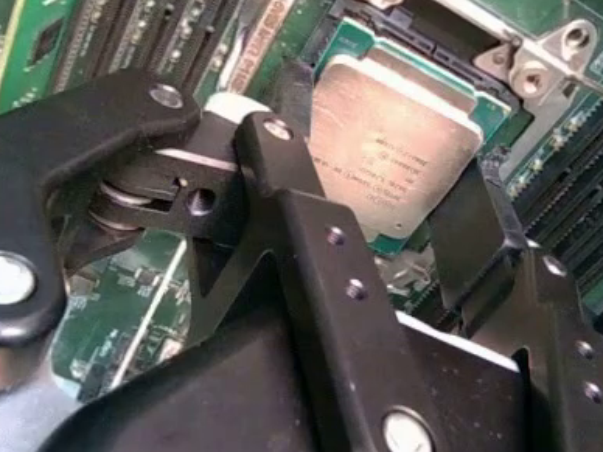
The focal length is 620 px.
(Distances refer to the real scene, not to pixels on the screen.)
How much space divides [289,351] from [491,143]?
10.2 centimetres

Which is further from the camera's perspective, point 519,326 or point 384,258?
point 384,258

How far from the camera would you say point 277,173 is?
0.096 meters

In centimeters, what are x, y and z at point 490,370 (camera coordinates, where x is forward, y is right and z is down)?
(8.8, 2.7, 2.1)

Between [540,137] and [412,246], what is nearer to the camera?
[540,137]

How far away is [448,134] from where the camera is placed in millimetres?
143

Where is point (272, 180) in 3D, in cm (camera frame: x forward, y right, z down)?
(9.4, -0.4, -0.7)

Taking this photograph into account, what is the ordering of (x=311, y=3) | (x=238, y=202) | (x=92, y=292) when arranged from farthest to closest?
(x=92, y=292)
(x=311, y=3)
(x=238, y=202)

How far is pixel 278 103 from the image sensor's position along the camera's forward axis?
123 millimetres

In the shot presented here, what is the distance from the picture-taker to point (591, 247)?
0.556 ft

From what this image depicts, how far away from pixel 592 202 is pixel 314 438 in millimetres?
127

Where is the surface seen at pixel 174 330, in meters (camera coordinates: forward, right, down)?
(0.210, -0.042, 0.034)

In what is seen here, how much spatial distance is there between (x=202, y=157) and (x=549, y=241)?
0.111m

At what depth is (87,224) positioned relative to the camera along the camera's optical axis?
10.0 centimetres

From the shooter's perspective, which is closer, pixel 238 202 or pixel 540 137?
pixel 238 202

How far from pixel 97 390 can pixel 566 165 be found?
0.169 meters

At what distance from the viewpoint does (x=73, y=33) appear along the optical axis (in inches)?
5.67

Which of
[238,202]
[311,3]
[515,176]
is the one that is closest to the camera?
[238,202]

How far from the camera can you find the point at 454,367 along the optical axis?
85mm

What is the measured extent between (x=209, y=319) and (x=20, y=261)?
4.0 cm

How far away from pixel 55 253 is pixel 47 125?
0.025 meters

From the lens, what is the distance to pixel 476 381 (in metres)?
0.084

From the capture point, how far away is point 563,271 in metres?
0.117
